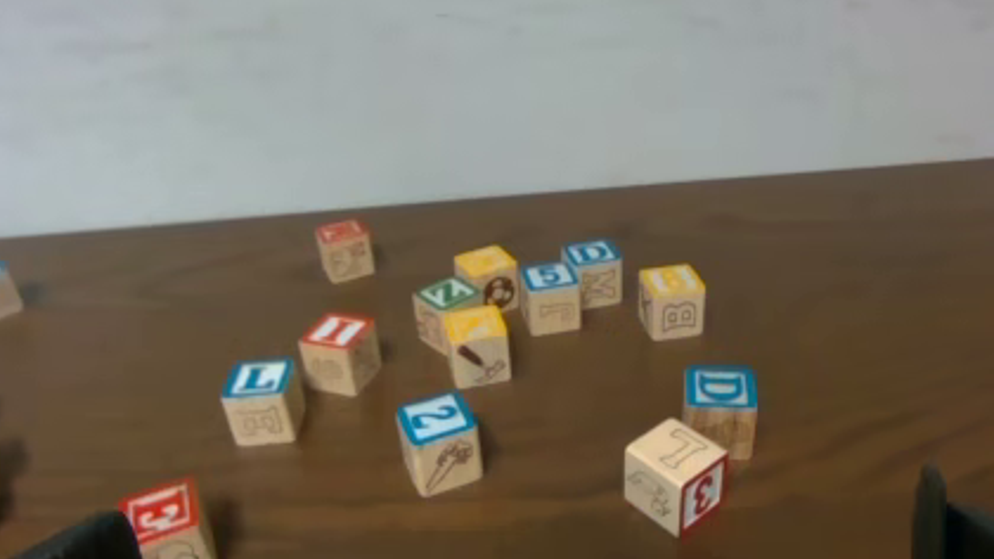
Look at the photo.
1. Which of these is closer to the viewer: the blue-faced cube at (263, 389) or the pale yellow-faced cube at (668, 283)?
The closer one is the blue-faced cube.
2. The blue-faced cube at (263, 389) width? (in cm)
Probably around 3.8 cm.
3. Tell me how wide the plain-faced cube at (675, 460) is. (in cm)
It measures about 4.4 cm.
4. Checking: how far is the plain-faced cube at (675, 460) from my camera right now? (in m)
That's 0.314 m.
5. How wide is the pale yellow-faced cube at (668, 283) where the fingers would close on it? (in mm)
36 mm wide.
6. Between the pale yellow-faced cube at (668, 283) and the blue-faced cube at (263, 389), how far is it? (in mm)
Best guess: 225 mm.
